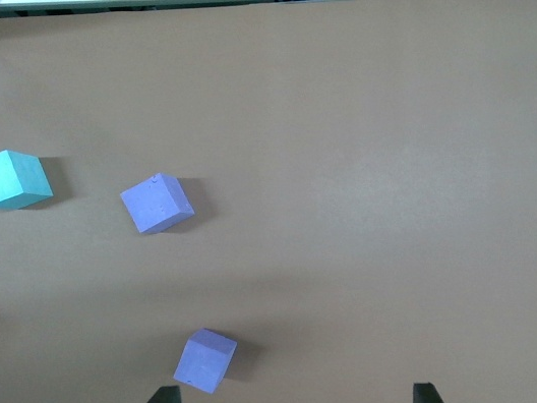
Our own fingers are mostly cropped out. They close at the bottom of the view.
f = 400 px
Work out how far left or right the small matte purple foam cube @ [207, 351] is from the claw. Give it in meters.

left 0.144 m

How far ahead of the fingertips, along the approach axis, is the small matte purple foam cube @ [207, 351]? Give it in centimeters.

35.5 cm

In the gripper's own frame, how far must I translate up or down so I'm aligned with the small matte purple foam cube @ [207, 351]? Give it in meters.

down 0.125 m

